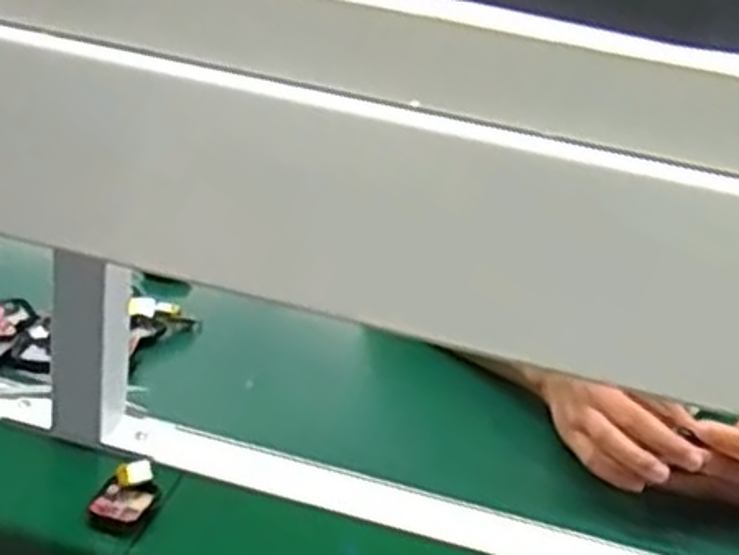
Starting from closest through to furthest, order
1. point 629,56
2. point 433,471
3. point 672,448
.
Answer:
point 629,56, point 672,448, point 433,471

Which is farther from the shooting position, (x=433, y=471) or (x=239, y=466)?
(x=433, y=471)

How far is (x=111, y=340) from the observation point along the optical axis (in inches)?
28.29

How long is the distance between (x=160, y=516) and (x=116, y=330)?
12.9 centimetres

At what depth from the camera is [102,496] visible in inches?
26.56

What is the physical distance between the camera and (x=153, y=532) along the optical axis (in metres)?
0.673

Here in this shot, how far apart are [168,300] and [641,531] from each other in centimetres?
45.4

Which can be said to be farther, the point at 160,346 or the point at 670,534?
the point at 160,346

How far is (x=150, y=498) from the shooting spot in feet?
2.268

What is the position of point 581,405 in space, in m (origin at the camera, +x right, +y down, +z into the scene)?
(0.154, 0.093, 0.762)

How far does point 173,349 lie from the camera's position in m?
0.869

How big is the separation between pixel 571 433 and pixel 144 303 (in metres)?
0.373

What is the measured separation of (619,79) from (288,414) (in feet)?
2.283

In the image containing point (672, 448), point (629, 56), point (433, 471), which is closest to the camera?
point (629, 56)

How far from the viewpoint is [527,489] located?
794 mm

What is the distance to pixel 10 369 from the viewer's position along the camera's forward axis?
0.792m

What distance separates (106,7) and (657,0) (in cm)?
9.3

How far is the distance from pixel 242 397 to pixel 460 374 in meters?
0.181

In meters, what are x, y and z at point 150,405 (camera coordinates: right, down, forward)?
(-0.162, 0.095, 0.782)

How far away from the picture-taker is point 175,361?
854mm

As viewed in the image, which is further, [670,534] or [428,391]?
[428,391]

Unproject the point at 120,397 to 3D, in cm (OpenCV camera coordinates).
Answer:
(-17.6, 8.5, 74.9)

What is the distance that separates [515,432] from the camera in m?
0.829
